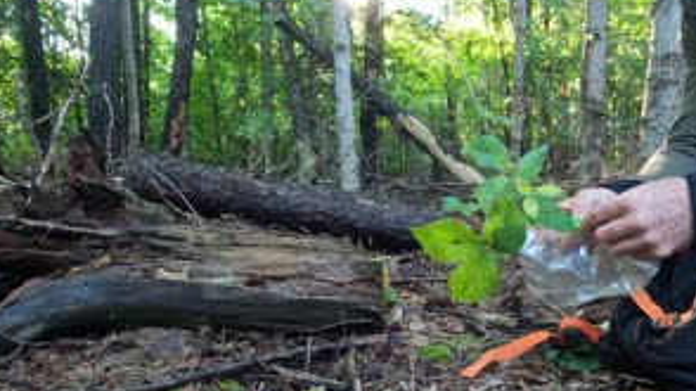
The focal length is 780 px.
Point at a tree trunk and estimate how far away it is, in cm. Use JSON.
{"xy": [275, 202], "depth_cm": 221.5}
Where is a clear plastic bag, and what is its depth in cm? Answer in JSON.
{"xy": [578, 268], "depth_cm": 122.3}
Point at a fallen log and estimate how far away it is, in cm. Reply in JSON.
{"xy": [195, 290], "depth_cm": 137.6}
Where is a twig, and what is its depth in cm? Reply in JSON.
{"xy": [240, 368], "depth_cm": 119.3}
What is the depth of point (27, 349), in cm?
131.6
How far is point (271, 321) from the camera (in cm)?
136.6
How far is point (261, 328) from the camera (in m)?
1.372
